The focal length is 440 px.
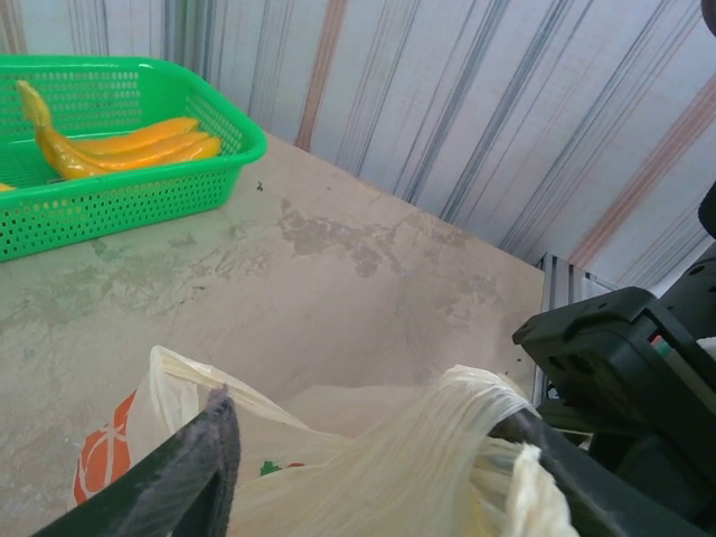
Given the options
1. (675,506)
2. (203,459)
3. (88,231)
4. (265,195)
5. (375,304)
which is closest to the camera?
(203,459)

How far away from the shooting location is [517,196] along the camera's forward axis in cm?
70.7

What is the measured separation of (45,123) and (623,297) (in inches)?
19.82

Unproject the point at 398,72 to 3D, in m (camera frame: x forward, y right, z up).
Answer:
(0.679, 0.071, 0.302)

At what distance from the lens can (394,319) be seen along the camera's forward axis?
20.21 inches

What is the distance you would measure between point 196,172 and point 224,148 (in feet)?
0.410

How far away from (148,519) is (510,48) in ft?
2.258

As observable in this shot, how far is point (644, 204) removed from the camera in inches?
25.21

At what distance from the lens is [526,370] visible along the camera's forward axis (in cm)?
51.5

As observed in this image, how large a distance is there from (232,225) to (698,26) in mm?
615

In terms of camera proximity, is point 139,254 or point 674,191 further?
point 674,191

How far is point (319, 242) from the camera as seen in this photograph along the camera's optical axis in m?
0.575

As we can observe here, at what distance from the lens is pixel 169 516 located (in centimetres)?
6.5

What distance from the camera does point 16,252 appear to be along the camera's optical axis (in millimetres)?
406

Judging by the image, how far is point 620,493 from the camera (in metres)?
0.064

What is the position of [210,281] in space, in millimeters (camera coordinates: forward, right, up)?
(470, -154, -17)

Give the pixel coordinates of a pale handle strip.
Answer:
[448,437]

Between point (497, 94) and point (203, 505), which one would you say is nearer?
point (203, 505)
